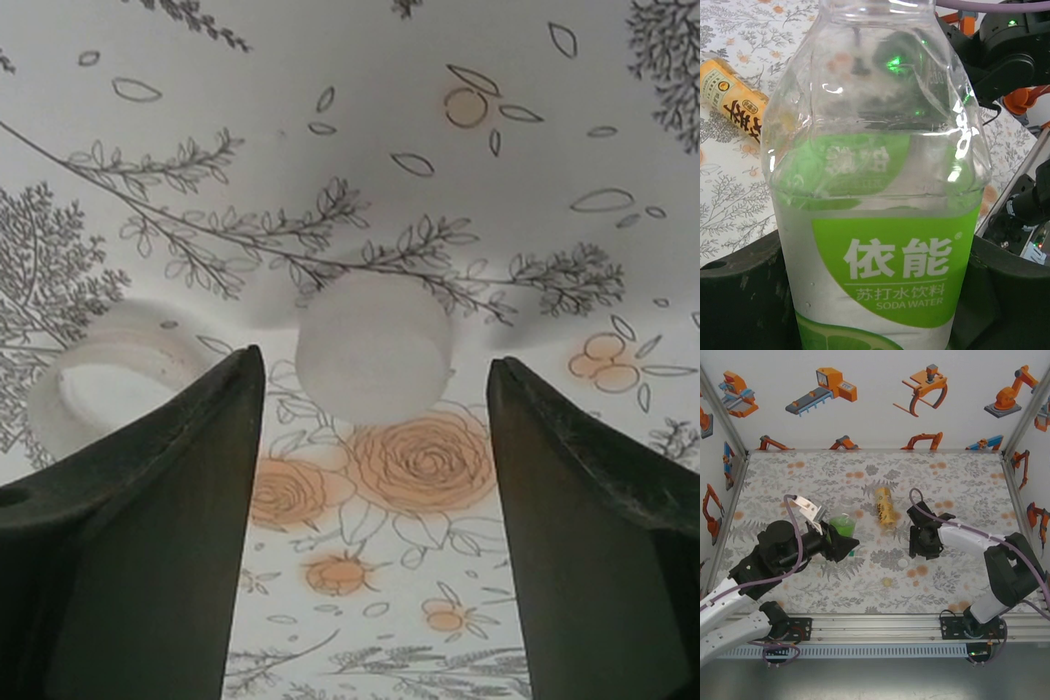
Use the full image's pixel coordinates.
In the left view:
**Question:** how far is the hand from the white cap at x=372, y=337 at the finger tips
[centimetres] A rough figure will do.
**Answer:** 1 cm

